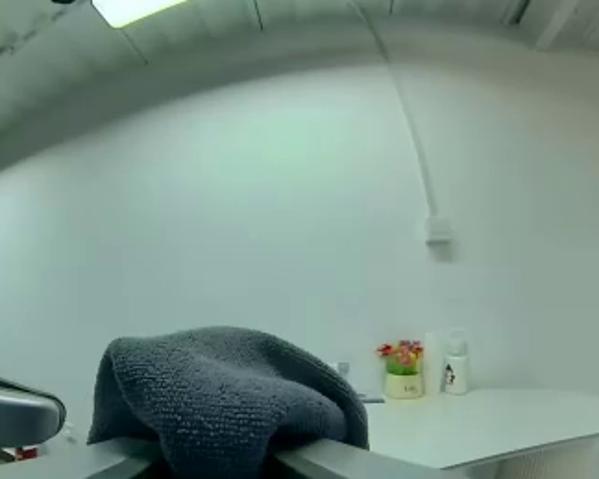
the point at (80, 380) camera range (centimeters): 96.5
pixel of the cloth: (207, 396)
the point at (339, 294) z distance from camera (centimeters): 107.4
